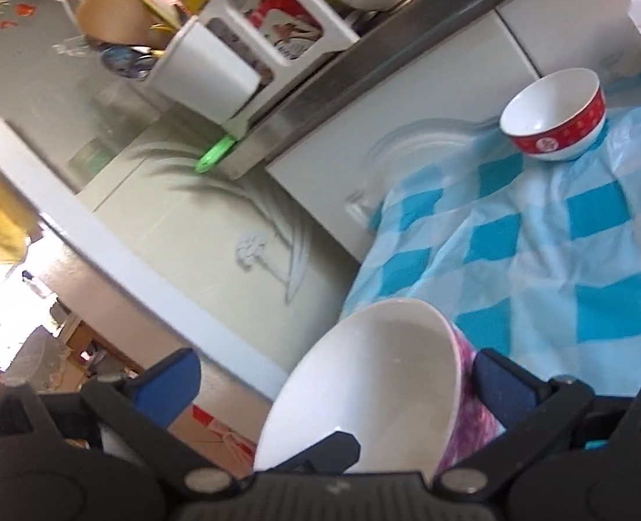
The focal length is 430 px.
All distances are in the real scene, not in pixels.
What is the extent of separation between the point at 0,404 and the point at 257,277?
23.73 inches

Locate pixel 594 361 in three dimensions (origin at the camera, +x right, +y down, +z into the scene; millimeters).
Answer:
(163, 61, 219)

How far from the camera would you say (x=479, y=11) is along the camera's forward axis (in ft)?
1.200

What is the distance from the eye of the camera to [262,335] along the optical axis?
0.648 metres

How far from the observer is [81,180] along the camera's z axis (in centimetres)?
52.4

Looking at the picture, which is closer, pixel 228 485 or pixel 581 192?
pixel 228 485

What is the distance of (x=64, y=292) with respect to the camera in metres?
0.585

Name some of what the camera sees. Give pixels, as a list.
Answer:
- small red-banded white bowl (556, 117)

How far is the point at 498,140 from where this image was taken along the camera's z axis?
0.446 m

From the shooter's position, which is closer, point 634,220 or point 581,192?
point 634,220

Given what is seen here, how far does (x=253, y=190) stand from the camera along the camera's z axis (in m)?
0.693

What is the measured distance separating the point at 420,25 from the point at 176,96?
0.305 m

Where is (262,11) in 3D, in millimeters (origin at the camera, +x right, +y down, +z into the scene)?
(-70, -288, 445)

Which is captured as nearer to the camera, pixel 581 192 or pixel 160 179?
pixel 581 192

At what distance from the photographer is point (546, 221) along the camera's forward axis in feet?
1.077

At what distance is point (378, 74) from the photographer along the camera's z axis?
17.75 inches

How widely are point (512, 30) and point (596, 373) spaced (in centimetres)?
34.3

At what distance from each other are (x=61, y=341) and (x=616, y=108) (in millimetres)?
2482
